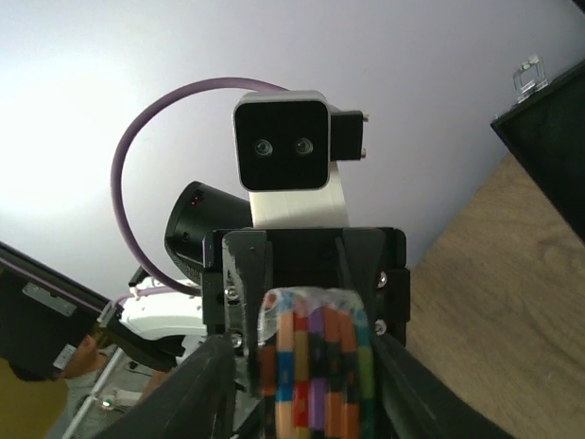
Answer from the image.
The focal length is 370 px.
Question: Is the spot at pixel (528,147) nearer to the camera than the spot at pixel (347,388), or the other way round?
Answer: spot at pixel (347,388)

Question: Estimate the camera's range to the spot at pixel (284,171). Measure in cm.
Answer: 17.3

Question: How far are the spot at pixel (335,121) and the spot at pixel (347,388) from each other in cm?
Answer: 11.8

Question: How far back from the lens is the spot at pixel (479,359) in cm?
Answer: 48.5

Question: Please report the distance between the lens and the spot at pixel (552,15). Measure in cm.
Answer: 69.1

